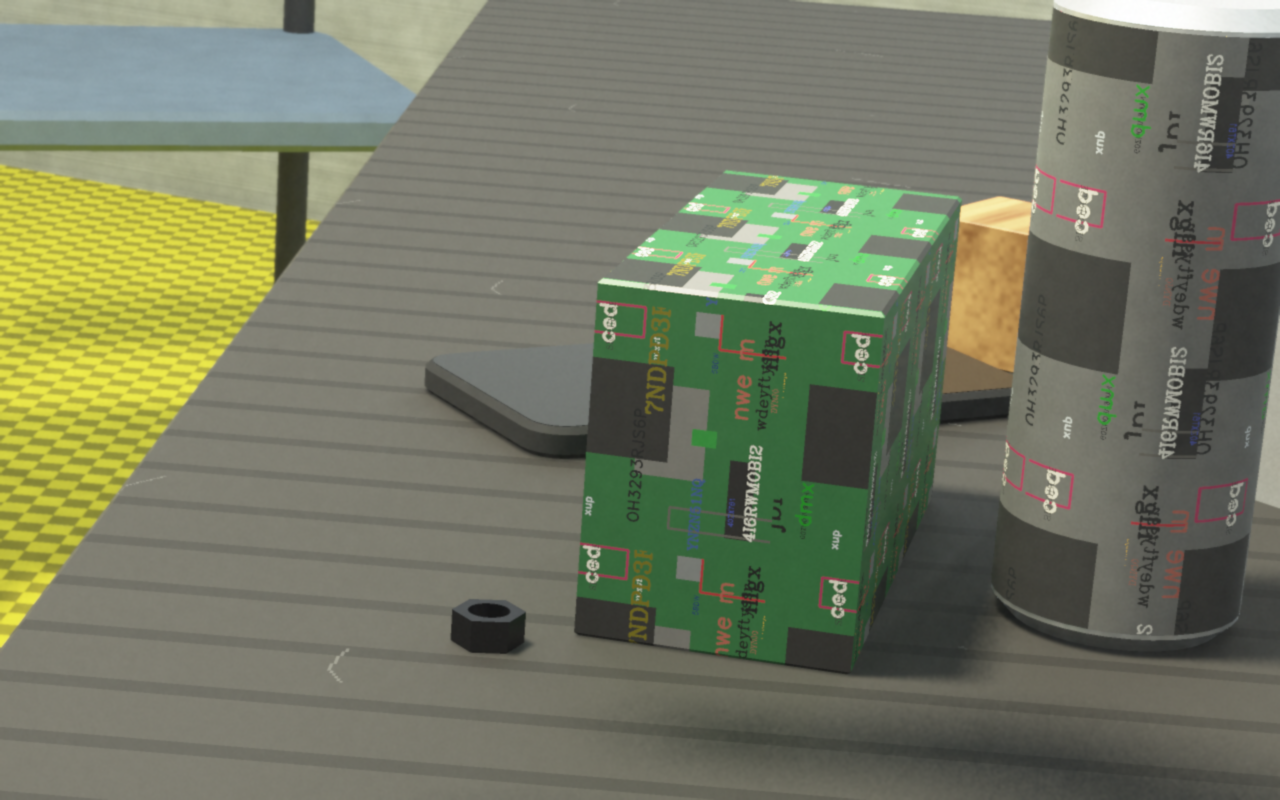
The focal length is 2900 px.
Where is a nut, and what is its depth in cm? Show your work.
Position in the image: (488, 626)
Edges: (451, 624), (524, 628)
Size in the image = √((524 - 451)² + (628 - 624)²) = 73 px
Real size ≈ 1.4 cm
Distance = focal length × real size / size in the image = 2900 × 1.4 / 73 = 55.6 cm
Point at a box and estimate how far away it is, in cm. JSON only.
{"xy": [765, 419], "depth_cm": 56.6}
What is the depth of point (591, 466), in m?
0.577
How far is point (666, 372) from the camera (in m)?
0.569
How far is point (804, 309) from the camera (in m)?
0.559
